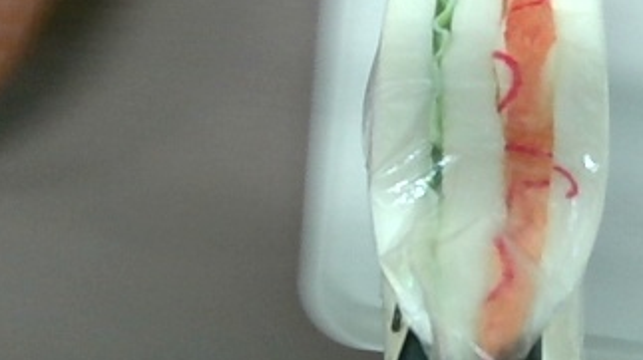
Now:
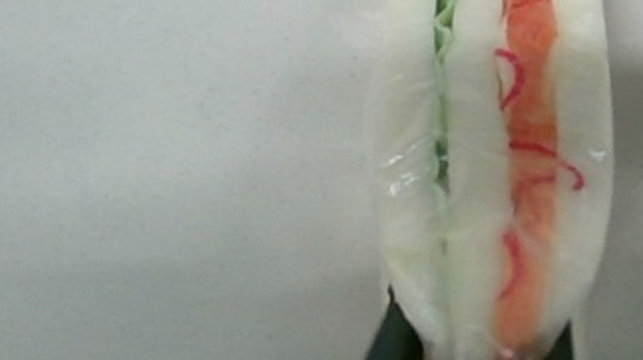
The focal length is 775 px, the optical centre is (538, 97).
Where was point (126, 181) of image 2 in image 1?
hidden
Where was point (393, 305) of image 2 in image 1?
on the gripper
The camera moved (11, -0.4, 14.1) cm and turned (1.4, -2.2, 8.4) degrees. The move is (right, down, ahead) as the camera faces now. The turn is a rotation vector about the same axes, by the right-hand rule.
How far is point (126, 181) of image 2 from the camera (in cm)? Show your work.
Match in image 1: hidden, so can't triangulate
Depth by eye ~ 22.4 cm
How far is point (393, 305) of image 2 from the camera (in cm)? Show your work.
Match in image 1: it moves with the camera, so can't triangulate
Depth by eye ~ 15.7 cm
